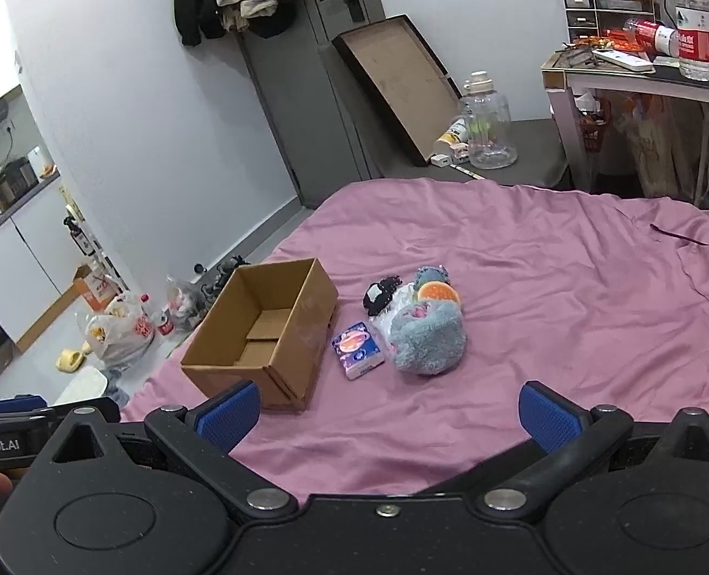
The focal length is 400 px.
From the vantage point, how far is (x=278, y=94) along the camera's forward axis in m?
1.579

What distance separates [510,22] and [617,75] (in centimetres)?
55.6

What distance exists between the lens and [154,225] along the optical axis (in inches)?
56.76

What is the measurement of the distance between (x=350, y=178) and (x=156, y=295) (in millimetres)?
943

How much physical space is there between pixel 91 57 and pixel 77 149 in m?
0.344

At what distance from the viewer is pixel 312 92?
146.6cm

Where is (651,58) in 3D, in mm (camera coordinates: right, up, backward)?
(537, 428, -500)

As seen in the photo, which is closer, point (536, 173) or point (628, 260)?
point (628, 260)

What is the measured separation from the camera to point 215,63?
1.436 meters

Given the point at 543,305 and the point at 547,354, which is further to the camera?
the point at 543,305

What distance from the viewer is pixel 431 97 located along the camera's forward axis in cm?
103.7

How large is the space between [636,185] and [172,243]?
1626mm

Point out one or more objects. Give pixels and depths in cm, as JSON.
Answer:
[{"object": "grey-blue plush toy", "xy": [429, 342], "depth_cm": 41.5}, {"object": "empty open cardboard box", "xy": [268, 332], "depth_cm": 60.3}, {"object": "desk", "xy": [701, 85], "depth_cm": 37.6}, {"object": "blue tissue pack", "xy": [357, 349], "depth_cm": 49.5}, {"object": "orange-topped small toy", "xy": [437, 289], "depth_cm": 49.1}]

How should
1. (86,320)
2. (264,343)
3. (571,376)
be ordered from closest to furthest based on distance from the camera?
(571,376) → (264,343) → (86,320)

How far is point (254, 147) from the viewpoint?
5.594 feet

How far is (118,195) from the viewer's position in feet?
4.277

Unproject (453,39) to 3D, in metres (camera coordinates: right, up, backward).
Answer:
(0.278, 0.732, -0.999)

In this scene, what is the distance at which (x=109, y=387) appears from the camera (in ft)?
4.456
